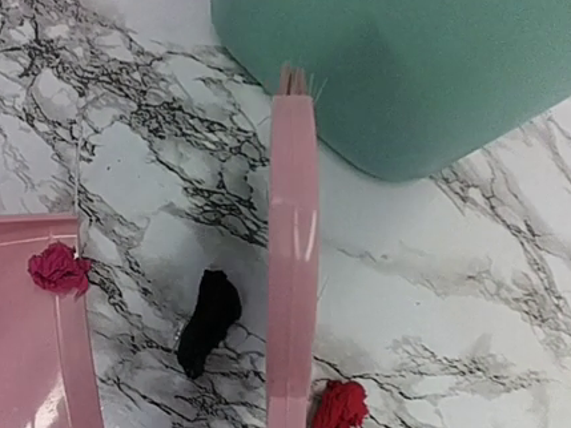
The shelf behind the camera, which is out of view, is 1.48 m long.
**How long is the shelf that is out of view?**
The shelf is 1.48 m long.

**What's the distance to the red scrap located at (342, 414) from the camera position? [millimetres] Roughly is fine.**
218 mm.

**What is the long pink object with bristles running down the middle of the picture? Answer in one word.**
Brush

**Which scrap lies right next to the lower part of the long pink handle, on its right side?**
The red crumpled scrap

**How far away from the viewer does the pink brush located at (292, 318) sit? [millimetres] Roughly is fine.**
86 mm.

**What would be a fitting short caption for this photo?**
Brush and scraps on marble

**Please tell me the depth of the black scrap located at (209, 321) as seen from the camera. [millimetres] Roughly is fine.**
219 mm.

